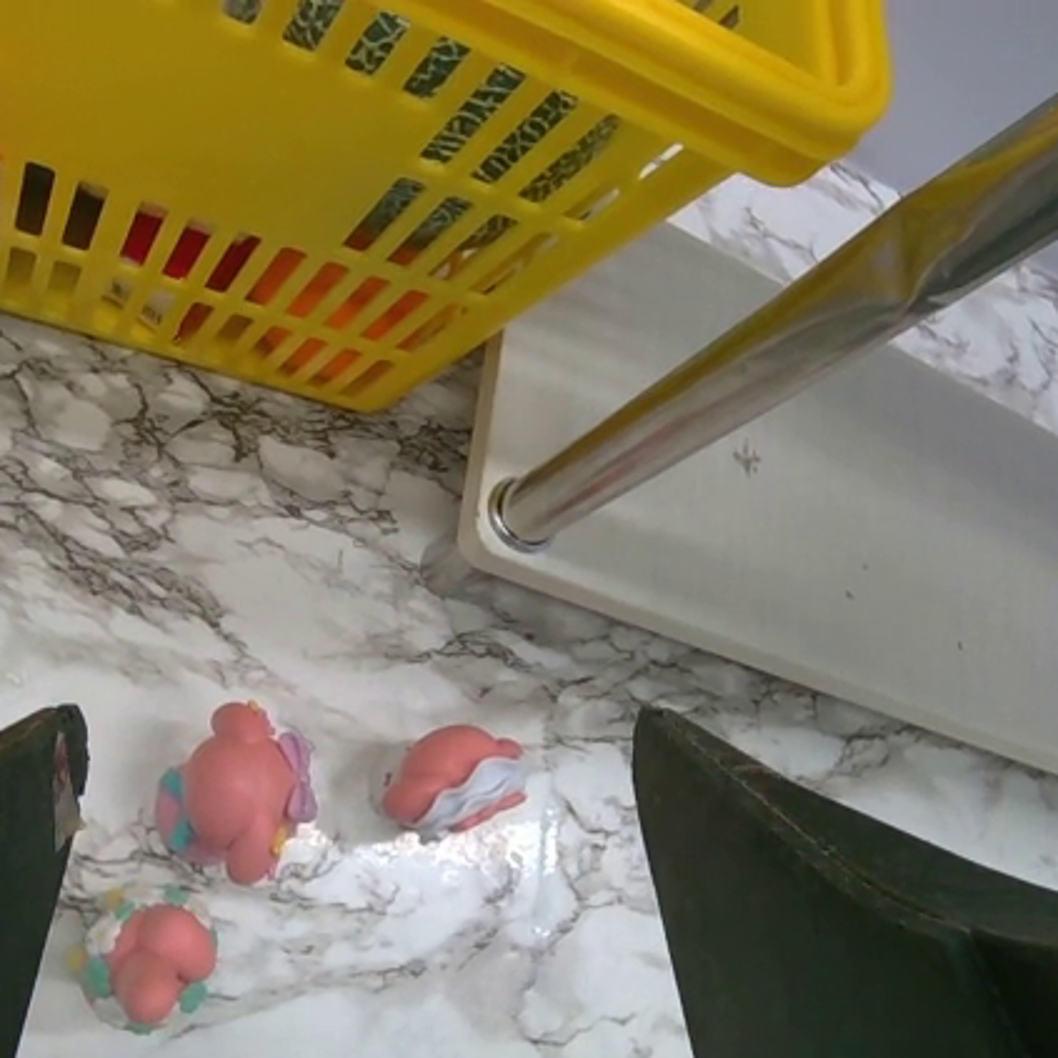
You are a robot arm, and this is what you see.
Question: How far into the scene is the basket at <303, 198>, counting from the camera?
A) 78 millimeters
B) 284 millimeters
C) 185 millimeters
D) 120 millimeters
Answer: B) 284 millimeters

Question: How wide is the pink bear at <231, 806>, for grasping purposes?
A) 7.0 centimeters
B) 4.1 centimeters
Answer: B) 4.1 centimeters

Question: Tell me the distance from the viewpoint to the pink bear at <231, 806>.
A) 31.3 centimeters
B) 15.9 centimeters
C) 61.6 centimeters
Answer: A) 31.3 centimeters

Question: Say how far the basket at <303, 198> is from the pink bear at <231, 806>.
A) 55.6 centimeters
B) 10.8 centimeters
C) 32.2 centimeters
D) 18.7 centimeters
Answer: D) 18.7 centimeters

